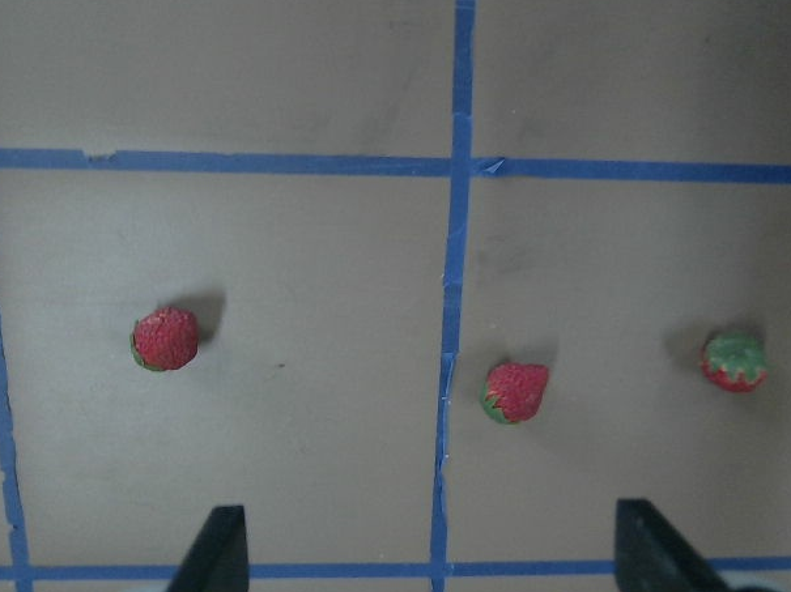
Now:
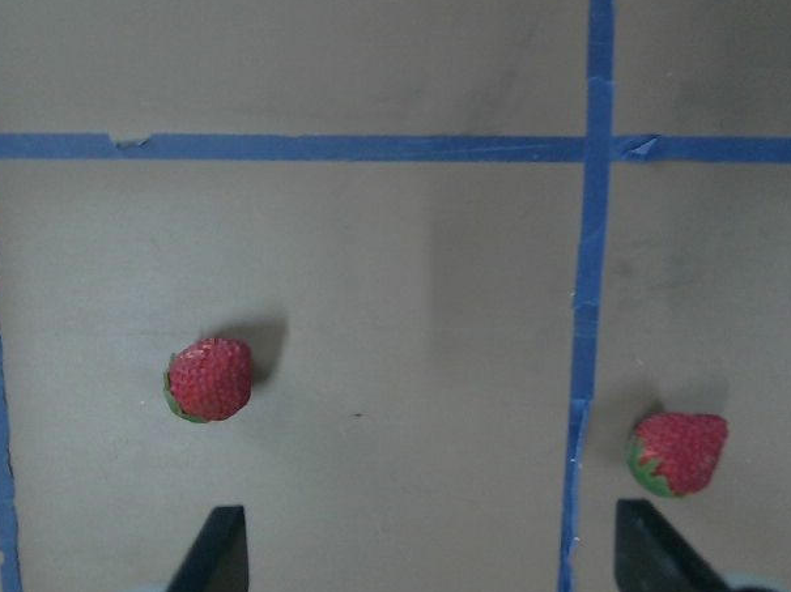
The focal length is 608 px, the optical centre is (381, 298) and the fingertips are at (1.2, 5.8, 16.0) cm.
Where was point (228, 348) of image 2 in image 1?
[178, 316]
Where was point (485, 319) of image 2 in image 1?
[377, 294]
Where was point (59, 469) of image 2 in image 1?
[48, 408]
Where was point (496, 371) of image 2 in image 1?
[386, 333]
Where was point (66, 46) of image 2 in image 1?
[46, 80]
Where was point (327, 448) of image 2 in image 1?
[258, 390]
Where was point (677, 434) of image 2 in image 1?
[512, 379]
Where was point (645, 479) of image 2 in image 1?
[489, 410]
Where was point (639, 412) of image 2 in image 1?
[493, 362]
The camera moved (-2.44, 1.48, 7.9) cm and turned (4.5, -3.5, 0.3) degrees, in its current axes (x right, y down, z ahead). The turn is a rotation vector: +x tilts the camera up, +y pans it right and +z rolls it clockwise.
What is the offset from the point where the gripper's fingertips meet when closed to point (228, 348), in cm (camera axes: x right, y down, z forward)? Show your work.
In image 1: (178, 316)
Lens distortion: small
Corrected for the turn = (178, 316) rotated by (-4.5, 3.5, -0.3) degrees = (218, 364)
Parallax in y = 364 - 348 = 16 px
Pixels from centre = 364 - 298 = 66 px
Depth = (focal length * move down - pixels from centre * move ahead) / parallax = (608 * 1.48 - 66 * 7.9) / 16 = (899.84 - 521.4) / 16 = 378.44 / 16 = 23.7 cm
Right of the camera = (x - centre x) * depth / focal length = (228 - 381) * 23.7 / 608 = -6.0 cm
Down from the camera = (y - centre y) * depth / focal length = (348 - 298) * 23.7 / 608 = 1.9 cm
Offset = (right, down, depth) - fingertips = (-6.0, 1.9, 23.7) - (1.2, 5.8, 16.0) = (-7.2, -3.9, 7.7) cm
Between the fingers? no
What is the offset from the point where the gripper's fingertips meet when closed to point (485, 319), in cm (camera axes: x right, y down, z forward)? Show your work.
In image 1: (377, 294)
Lens distortion: small
Corrected for the turn = (377, 294) rotated by (-4.5, 3.5, -0.3) degrees = (414, 342)
Parallax in x = 414 - 485 = -71 px
Pixels from centre = 414 - 381 = 33 px
Depth = (focal length * move right - pixels from centre * move ahead) / parallax = (608 * (-2.44) - 33 * 7.9) / (-71) = (-1483.52 - 260.7) / (-71) = -1744.22 / (-71) = 24.6 cm
Right of the camera = (x - centre x) * depth / focal length = (485 - 381) * 24.6 / 608 = 4.2 cm
Down from the camera = (y - centre y) * depth / focal length = (319 - 298) * 24.6 / 608 = 0.8 cm
Offset = (right, down, depth) - fingertips = (4.2, 0.8, 24.6) - (1.2, 5.8, 16.0) = (3.0, -5.0, 8.6) cm
Between the fingers? no
